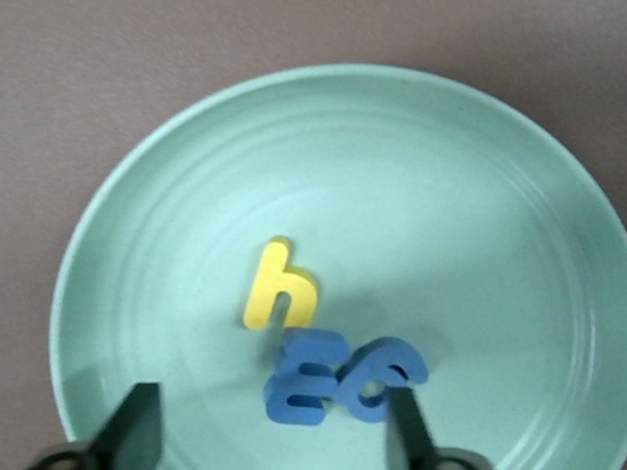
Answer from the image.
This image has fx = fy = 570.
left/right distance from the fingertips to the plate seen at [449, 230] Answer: Should be 60 mm right.
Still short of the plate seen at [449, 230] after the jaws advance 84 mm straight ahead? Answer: no
